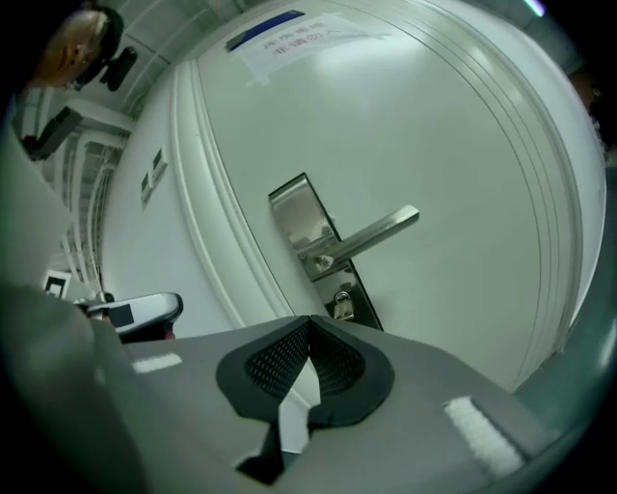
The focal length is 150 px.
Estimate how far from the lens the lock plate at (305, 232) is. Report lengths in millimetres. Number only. 210
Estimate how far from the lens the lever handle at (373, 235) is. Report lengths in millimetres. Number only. 145
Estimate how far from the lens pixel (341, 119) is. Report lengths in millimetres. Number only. 178
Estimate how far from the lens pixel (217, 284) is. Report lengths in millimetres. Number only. 235
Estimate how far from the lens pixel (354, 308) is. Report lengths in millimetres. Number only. 210
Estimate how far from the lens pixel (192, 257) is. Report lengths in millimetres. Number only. 278
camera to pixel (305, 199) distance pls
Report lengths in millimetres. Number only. 203
